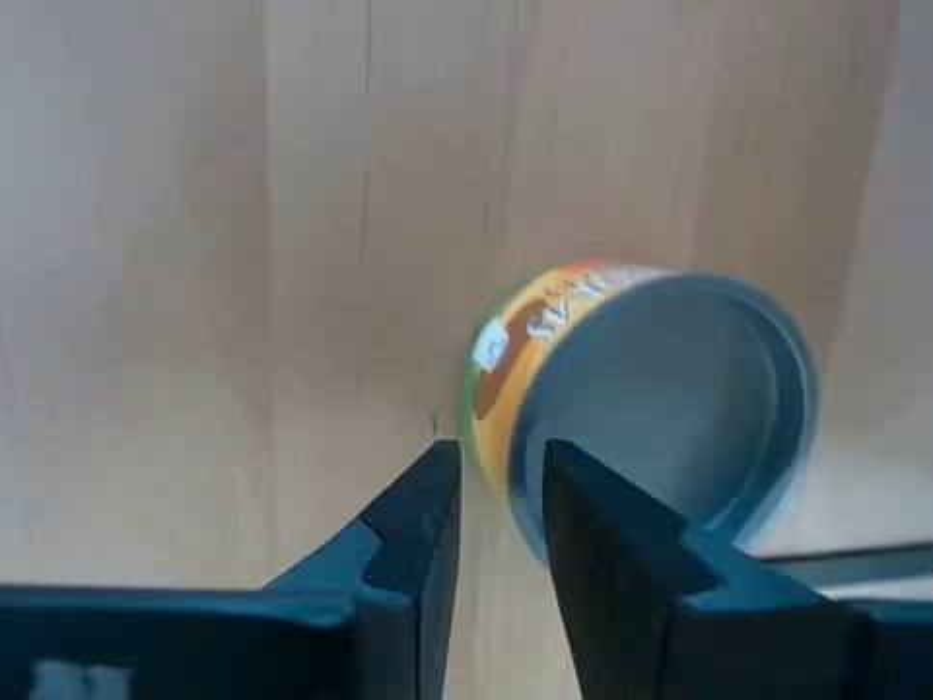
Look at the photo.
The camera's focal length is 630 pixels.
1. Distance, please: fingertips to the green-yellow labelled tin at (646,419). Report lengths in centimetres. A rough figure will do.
About 4 centimetres.
